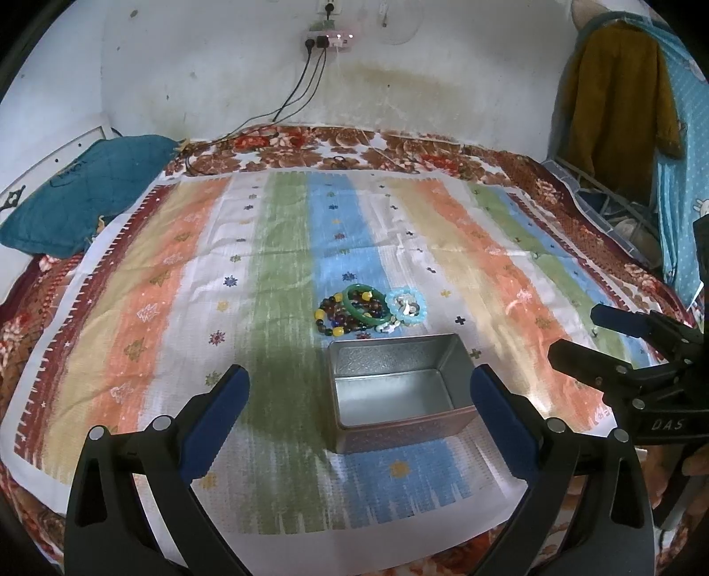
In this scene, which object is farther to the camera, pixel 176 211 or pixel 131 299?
pixel 176 211

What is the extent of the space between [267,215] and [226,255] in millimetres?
148

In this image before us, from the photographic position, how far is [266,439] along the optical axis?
0.228m

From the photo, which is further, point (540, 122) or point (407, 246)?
point (540, 122)

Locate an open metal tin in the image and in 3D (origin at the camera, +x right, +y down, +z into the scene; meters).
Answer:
[399, 390], at (0.045, 0.110, 0.292)

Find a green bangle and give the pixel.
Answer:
(367, 304)

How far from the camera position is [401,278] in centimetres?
43.6

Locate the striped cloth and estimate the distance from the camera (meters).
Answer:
[177,310], 0.326 meters

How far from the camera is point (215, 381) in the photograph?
263mm

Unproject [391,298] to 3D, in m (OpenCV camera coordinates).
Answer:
(0.047, 0.009, 0.392)

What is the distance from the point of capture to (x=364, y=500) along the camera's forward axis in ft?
0.636

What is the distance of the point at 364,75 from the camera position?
769 millimetres

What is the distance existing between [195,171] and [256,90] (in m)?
0.382

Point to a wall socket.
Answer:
(328,37)

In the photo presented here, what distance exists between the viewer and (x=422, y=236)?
1.744ft

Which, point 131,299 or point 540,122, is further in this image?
point 540,122

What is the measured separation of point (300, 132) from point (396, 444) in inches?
39.95

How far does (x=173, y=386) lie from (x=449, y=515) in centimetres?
31.8

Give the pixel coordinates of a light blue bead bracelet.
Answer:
[407, 305]

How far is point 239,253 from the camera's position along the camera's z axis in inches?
17.25

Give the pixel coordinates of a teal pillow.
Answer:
(84, 195)

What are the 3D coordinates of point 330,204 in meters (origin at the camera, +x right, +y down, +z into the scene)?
(-0.065, -0.200, 0.594)

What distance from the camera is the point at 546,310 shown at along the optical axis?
0.427m
